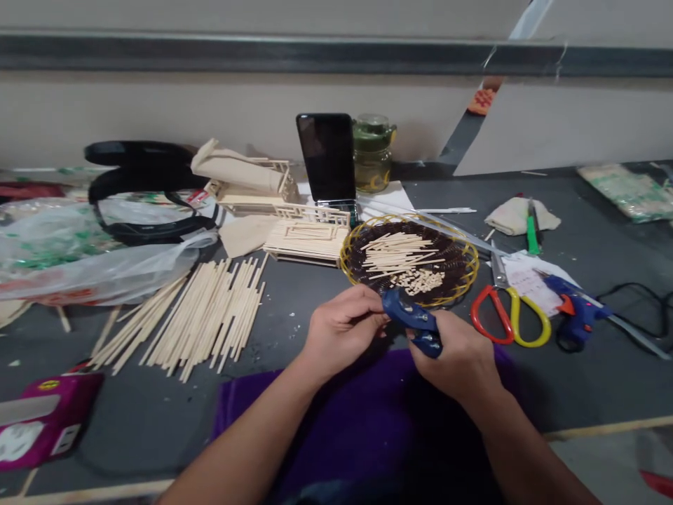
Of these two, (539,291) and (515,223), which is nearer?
(539,291)

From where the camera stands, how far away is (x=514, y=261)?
355mm

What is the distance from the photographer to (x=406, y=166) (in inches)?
21.21

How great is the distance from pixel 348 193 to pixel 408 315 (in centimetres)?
29.2

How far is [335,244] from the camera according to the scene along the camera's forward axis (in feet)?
1.161

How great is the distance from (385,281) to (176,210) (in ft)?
1.417

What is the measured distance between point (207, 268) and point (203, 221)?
0.112 m

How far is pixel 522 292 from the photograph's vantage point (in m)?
0.324

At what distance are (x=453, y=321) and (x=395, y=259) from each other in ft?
0.527

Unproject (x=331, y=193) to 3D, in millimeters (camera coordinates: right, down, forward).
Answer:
(-6, -136, 392)

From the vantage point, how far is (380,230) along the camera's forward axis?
1.260 feet

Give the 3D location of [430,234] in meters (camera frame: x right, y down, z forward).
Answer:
(0.171, -0.044, 0.383)

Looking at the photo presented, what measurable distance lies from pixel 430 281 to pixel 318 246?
0.192 metres

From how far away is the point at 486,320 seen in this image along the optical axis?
0.993 ft

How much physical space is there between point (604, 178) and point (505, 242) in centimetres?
36.1

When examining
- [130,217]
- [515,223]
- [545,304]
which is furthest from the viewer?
[130,217]

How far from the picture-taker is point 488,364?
0.688 feet

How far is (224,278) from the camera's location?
390 millimetres

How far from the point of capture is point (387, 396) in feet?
0.857

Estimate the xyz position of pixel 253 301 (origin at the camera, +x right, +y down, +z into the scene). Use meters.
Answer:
(-0.127, 0.101, 0.365)

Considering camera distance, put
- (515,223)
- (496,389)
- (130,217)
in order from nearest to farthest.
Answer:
(496,389) → (515,223) → (130,217)

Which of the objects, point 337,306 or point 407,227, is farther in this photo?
point 407,227

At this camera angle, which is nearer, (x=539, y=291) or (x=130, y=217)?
(x=539, y=291)
